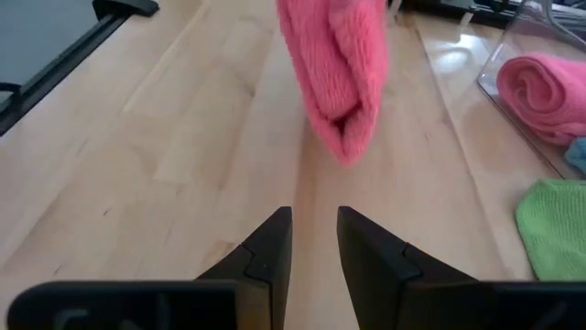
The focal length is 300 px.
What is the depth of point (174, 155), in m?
0.205
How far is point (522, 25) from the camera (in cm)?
44.7
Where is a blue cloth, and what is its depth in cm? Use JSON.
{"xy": [577, 151], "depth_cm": 24.9}
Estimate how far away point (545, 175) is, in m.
0.250
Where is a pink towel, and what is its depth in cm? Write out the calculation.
Position in the image: (540, 79)
Edges: (541, 54), (541, 137)
Span in pixels = 137 - 54 = 83 px
True span: about 7.7 cm
Depth = focal length * true span / span in pixels = 300 * 7.7 / 83 = 27.8 cm
